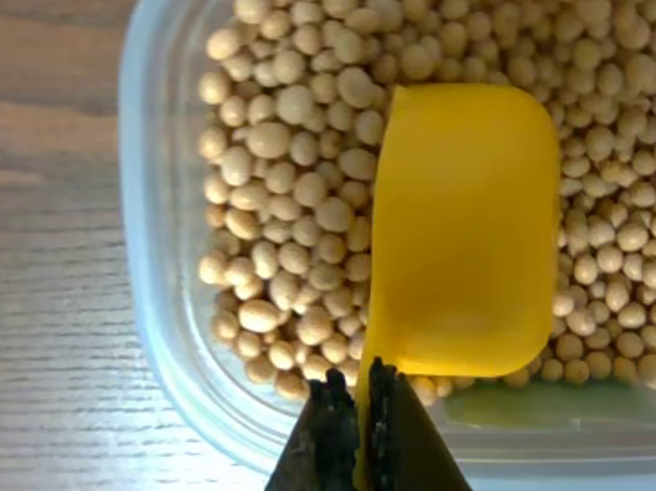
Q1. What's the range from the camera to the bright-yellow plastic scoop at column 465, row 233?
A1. 4.3 inches

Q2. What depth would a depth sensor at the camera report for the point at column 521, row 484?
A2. 4.7 inches

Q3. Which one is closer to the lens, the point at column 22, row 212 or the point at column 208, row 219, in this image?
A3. the point at column 208, row 219

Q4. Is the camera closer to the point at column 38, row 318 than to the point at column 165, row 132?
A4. no

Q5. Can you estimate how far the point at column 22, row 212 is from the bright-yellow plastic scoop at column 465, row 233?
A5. 5.6 inches

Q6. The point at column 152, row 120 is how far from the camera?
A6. 4.2 inches

